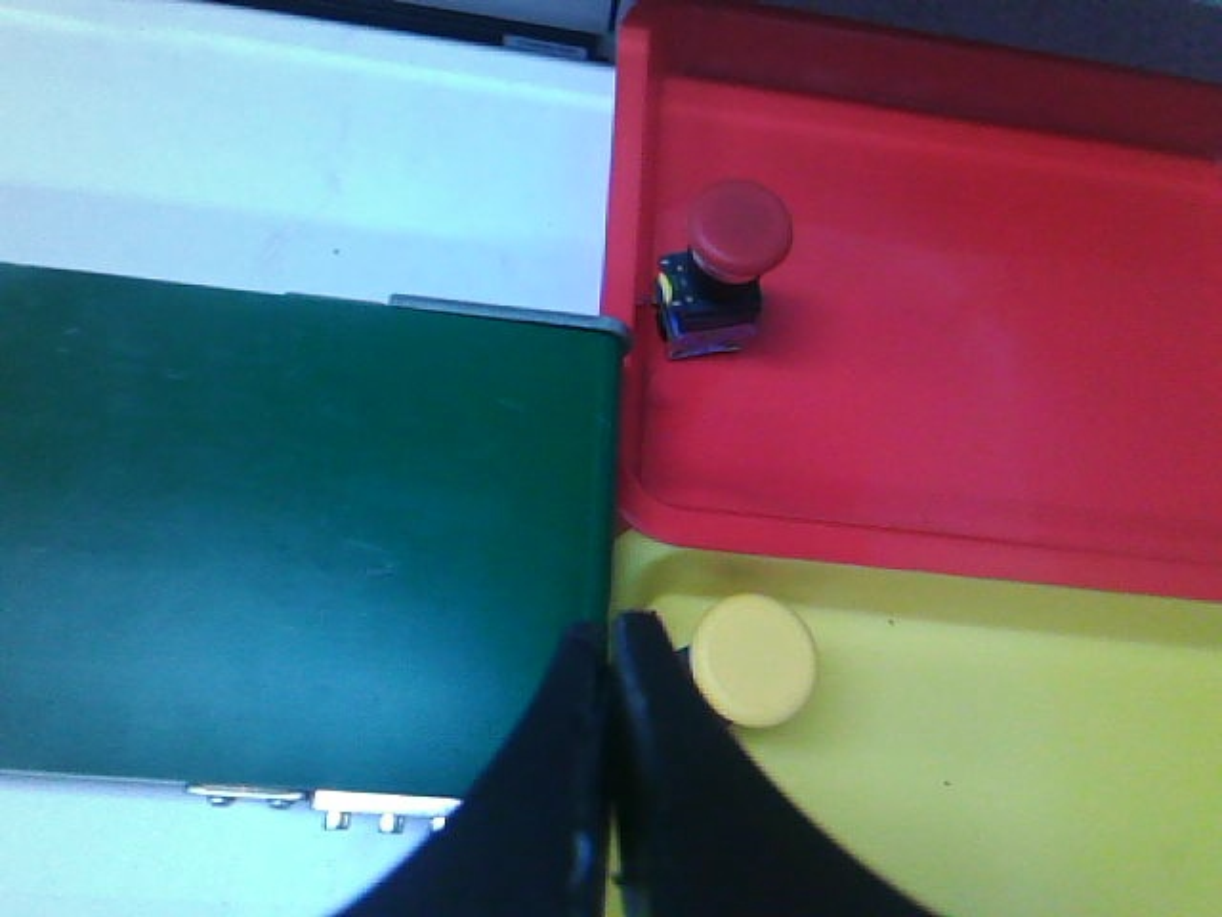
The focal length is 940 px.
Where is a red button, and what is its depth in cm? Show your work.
Pixel: (739, 228)
Edges: (690, 231), (791, 231)
Apparent size = 791 - 690 = 101 px
Actual size ≈ 3.6 cm
Depth = focal length × actual size / apparent size = 940 × 3.6 / 101 = 33.5 cm
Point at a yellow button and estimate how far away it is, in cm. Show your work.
Pixel: (753, 648)
Edges: (697, 633), (810, 689)
Apparent size = √((810 - 697)² + (689 - 633)²) = 126 px
Actual size ≈ 3.6 cm
Depth = focal length × actual size / apparent size = 940 × 3.6 / 126 = 26.9 cm
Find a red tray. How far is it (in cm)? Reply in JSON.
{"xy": [974, 390], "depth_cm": 40.0}
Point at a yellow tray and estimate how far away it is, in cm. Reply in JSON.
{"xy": [1007, 744], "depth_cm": 34.7}
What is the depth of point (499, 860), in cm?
6.7
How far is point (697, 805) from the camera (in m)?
0.07
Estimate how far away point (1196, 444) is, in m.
0.41
